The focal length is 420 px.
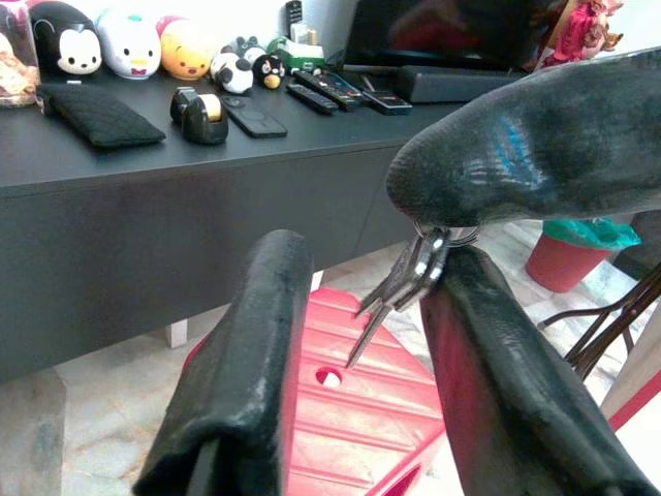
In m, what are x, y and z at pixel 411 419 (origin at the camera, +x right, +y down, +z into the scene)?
(0.090, 0.199, 0.488)

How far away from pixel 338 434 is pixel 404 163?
42.9 centimetres

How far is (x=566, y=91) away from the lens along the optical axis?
72 millimetres

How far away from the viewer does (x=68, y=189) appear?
19.53 inches

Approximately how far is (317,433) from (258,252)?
403mm

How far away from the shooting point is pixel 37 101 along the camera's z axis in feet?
1.919

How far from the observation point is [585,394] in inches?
2.46

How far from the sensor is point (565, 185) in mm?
72

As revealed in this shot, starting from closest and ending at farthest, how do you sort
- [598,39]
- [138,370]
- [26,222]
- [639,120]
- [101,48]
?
[639,120], [26,222], [101,48], [138,370], [598,39]

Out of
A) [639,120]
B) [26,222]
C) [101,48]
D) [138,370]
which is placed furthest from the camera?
[138,370]

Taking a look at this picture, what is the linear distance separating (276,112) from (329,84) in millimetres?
225

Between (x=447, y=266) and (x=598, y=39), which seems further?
(x=598, y=39)

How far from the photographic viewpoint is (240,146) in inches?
26.28

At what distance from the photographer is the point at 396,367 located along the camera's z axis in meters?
0.543

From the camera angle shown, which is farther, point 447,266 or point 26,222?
point 26,222

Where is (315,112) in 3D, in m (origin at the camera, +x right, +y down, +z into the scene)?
(-0.038, -0.281, 0.866)

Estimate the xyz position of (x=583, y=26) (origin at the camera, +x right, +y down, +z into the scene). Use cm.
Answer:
(86.0, -76.7, 143.9)

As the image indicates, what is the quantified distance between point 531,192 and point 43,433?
0.993 m

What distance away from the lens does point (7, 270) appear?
1.663 feet

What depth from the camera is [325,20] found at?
106.6 centimetres

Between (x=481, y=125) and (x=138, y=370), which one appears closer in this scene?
(x=481, y=125)

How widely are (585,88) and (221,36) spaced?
39.34 inches
